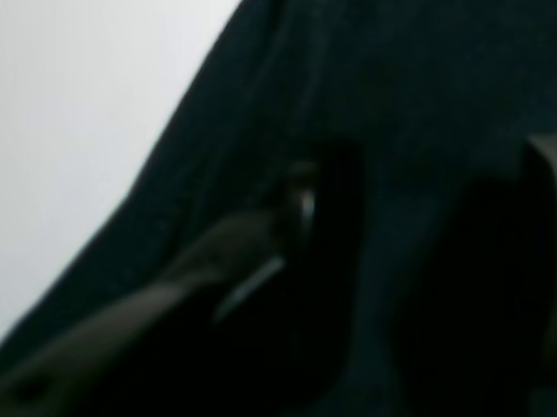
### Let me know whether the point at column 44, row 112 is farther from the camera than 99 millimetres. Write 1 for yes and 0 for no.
1

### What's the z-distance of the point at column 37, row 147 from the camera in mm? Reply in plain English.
Around 126 millimetres.

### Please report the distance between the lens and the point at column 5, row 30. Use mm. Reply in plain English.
129 millimetres.

